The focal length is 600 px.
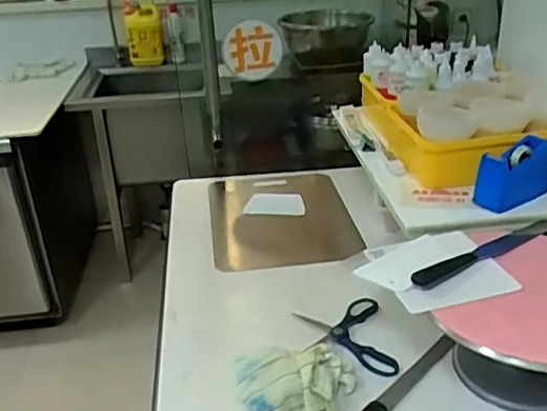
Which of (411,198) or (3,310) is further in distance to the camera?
(3,310)

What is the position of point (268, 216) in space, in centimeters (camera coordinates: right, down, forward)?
(-1.0, 2.4, 127.3)

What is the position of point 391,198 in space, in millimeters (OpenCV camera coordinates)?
(204, -12, 1028)

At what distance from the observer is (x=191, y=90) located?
8.497 feet

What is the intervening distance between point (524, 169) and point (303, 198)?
50.5 centimetres

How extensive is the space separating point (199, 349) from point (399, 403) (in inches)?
11.56

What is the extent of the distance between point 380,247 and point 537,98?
1.514 ft

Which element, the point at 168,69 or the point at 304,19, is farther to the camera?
the point at 304,19

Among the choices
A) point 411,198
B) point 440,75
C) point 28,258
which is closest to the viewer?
point 411,198

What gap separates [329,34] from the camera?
231.9cm

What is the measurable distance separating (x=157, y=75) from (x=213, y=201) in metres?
1.307

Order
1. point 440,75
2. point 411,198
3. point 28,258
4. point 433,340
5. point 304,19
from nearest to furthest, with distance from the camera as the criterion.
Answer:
point 433,340 → point 411,198 → point 440,75 → point 28,258 → point 304,19

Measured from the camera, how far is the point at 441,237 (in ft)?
2.956

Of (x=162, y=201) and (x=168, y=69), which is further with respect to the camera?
(x=162, y=201)

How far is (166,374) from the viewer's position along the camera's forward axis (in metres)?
0.828

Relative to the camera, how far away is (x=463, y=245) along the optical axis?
0.867 metres

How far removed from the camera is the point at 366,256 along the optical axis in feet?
2.916

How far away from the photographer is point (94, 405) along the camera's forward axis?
186.0 cm

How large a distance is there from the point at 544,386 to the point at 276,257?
0.536 metres

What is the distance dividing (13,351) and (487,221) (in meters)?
2.008

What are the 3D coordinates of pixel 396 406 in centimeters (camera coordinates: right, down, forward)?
(16.3, 26.7, 79.3)

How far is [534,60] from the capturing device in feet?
4.192

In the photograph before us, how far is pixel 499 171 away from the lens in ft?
3.066
